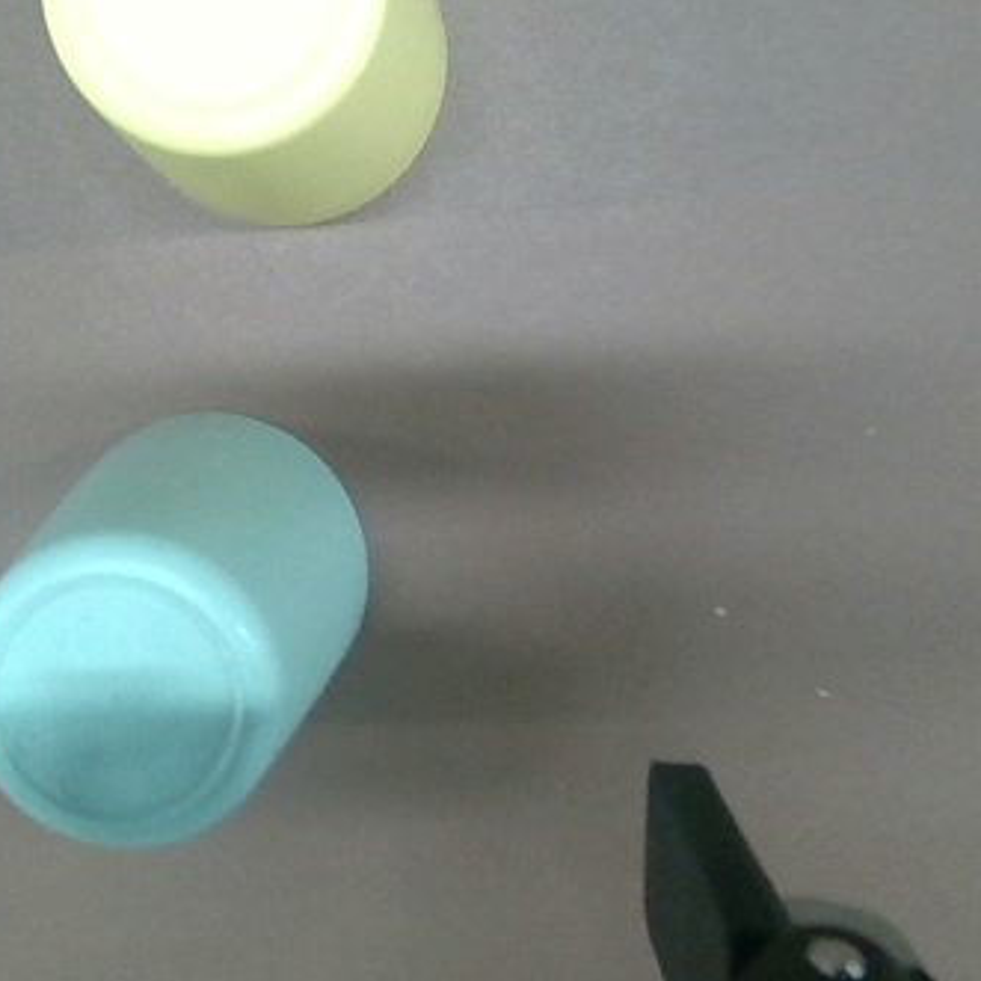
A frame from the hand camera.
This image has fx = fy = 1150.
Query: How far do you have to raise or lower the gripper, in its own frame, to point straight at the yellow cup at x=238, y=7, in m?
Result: up by 0.115
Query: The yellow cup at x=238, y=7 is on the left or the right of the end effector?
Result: left
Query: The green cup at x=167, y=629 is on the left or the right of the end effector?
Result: left
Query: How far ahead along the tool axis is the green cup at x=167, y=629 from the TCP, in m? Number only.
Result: 0.029
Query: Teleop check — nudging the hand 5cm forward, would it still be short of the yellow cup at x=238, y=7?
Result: no
